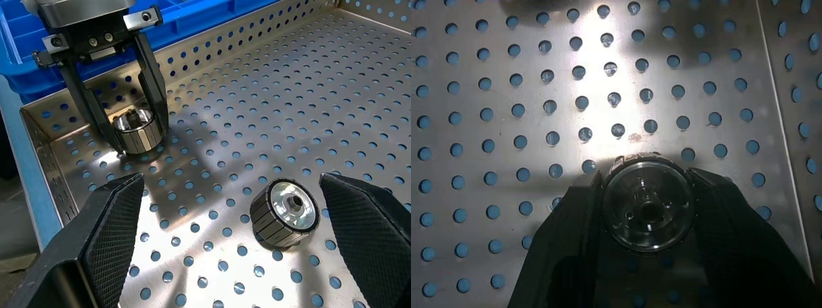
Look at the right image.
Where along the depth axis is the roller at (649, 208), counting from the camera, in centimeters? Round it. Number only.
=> 9
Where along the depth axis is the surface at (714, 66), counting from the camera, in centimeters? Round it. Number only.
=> 12
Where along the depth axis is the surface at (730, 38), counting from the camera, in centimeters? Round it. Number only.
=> 12
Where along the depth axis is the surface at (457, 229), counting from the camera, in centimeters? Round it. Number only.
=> 11
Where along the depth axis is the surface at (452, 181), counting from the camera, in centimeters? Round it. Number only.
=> 12
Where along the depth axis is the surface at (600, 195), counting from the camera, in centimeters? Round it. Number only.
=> 10
